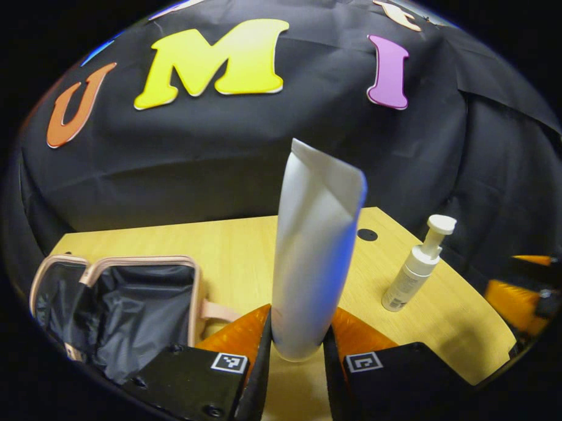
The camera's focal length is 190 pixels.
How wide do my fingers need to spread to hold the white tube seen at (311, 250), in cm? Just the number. 3.5
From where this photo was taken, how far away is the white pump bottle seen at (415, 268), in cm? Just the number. 20.7
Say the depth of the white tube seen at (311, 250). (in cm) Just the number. 7.5
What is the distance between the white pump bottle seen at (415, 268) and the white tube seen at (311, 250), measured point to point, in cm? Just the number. 19.8
